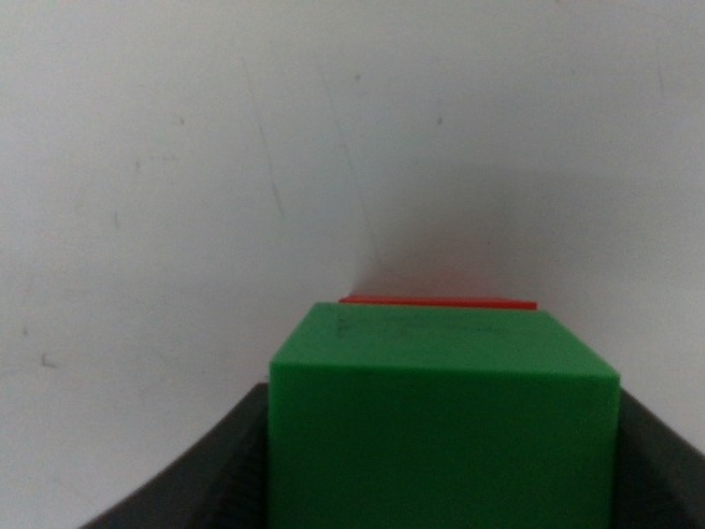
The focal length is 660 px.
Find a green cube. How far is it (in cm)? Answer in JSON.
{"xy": [444, 406], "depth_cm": 10.0}
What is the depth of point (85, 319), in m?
0.198
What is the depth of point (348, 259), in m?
0.202
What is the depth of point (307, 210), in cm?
20.2
